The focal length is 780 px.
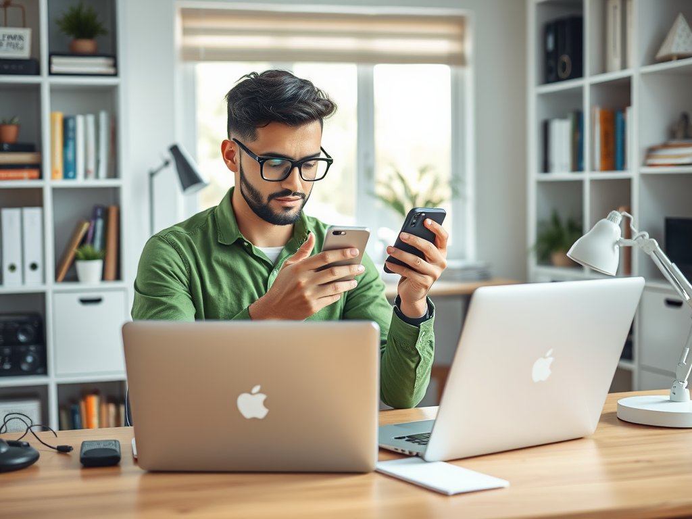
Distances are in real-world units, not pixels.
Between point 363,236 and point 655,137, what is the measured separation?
7.25 ft

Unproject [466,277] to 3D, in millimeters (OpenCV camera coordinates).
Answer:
(580, 86, 3758)

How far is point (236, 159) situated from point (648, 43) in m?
2.09

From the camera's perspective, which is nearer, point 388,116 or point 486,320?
point 486,320

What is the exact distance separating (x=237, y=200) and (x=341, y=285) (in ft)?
1.70

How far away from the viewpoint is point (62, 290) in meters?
3.19

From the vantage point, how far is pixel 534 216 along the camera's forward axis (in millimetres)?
3951

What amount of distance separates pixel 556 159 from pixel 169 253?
2493mm

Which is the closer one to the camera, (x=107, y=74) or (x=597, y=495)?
(x=597, y=495)

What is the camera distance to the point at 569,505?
1083mm

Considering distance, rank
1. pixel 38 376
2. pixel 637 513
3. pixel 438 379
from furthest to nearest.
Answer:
pixel 438 379 > pixel 38 376 > pixel 637 513

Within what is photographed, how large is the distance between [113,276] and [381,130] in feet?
5.15

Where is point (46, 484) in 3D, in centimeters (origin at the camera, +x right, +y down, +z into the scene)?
(-46, 34, 120)

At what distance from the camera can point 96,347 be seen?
10.5 ft

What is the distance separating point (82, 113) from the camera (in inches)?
138

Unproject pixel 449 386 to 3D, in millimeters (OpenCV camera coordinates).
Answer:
(162, 198, 1219)

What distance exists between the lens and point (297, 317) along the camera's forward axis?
1.62 meters

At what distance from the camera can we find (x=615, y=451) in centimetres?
136

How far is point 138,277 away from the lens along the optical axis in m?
1.81

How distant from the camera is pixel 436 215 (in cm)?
150

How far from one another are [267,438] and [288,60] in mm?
2918

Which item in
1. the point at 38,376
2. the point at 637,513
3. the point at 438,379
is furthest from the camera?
the point at 438,379

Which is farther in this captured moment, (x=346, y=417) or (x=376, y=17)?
(x=376, y=17)
